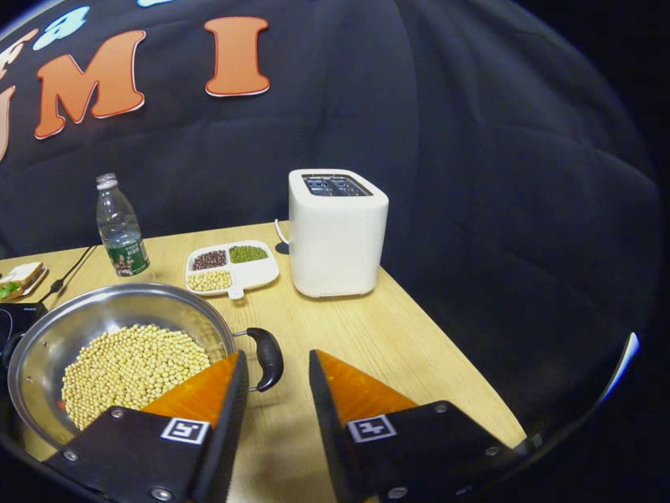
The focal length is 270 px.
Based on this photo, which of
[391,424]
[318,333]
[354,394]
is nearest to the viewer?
[391,424]

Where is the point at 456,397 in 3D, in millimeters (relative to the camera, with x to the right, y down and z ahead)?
(138, 168, 205)

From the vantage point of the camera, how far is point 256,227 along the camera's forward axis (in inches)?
22.45

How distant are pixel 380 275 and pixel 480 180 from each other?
442mm

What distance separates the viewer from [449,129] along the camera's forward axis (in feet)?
1.976

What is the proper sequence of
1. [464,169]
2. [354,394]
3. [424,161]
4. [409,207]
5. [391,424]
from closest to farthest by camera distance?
[391,424] → [354,394] → [464,169] → [424,161] → [409,207]

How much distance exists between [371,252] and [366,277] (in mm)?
41

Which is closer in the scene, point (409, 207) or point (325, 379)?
point (325, 379)

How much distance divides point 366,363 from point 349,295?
0.126 metres

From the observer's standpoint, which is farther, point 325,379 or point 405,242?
point 405,242

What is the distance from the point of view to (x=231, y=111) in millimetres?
507

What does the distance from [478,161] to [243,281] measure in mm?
645

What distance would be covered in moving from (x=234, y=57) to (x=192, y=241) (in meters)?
0.535

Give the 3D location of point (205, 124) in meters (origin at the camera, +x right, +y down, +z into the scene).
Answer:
(-0.296, -0.352, 0.495)

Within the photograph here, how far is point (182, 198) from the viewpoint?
561 millimetres

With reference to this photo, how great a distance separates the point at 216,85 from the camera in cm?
45.0

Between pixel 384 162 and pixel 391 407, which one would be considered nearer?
pixel 391 407

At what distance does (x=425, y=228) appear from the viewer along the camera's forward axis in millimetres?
755

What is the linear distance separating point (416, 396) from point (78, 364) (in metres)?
0.365

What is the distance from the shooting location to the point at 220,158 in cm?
55.8

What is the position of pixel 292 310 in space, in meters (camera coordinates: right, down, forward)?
(-0.054, 0.088, 0.328)

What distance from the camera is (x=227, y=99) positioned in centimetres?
48.7

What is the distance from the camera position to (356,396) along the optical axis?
0.096m
